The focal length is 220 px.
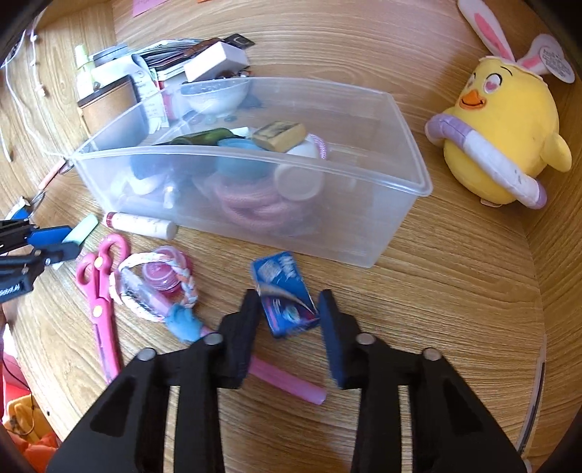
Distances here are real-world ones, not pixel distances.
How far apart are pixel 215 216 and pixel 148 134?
16.8 centimetres

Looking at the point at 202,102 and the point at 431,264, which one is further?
the point at 202,102

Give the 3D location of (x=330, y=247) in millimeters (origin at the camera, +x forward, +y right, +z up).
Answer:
(133, 26, -4)

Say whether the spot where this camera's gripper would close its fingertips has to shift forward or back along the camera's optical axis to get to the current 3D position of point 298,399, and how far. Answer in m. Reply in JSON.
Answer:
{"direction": "back", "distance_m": 0.034}

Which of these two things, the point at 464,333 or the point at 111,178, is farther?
the point at 111,178

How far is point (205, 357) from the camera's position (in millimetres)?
65

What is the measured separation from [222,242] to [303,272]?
61 mm

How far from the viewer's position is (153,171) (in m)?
0.114

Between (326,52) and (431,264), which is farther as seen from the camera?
(326,52)

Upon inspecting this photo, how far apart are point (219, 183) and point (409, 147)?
104 mm

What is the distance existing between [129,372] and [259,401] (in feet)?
0.225

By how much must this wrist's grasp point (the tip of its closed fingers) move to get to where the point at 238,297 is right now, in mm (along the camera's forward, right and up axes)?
(1, -30, 3)

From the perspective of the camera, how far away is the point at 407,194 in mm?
85

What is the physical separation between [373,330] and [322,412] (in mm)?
55

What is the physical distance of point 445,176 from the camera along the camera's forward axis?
209 millimetres

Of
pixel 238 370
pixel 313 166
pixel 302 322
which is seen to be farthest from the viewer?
pixel 302 322

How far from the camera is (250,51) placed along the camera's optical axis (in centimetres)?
25.6

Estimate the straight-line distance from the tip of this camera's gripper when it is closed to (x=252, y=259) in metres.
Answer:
0.039

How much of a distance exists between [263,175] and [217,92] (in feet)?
0.621

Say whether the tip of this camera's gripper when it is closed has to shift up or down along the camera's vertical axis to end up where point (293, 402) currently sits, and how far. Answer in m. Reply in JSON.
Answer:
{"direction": "down", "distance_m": 0.046}

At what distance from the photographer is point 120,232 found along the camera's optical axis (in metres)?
0.162

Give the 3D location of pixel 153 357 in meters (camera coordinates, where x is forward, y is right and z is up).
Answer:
(0.061, -0.047, -0.041)

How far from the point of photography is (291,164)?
8.9 cm

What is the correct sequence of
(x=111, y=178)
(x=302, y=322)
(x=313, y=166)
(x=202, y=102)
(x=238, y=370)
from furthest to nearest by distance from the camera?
(x=202, y=102), (x=111, y=178), (x=302, y=322), (x=313, y=166), (x=238, y=370)

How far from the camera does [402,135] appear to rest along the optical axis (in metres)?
0.114

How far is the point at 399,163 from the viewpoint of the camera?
0.116 m

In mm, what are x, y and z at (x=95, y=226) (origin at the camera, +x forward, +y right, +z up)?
(169, -197, 15)
